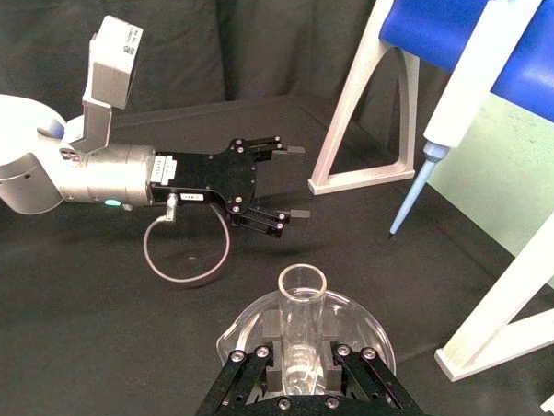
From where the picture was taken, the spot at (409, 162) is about five hundred forty-two millimetres away.
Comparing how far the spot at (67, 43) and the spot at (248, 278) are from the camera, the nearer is the spot at (248, 278).
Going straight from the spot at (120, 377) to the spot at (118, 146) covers two hundred three millimetres.
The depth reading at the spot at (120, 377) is three hundred five millimetres.
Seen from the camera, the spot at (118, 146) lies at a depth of three hundred twenty-eight millimetres.
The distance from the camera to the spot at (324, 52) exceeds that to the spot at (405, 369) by four hundred thirty millimetres.
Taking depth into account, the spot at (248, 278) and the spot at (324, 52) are five hundred fifty-one millimetres apart.
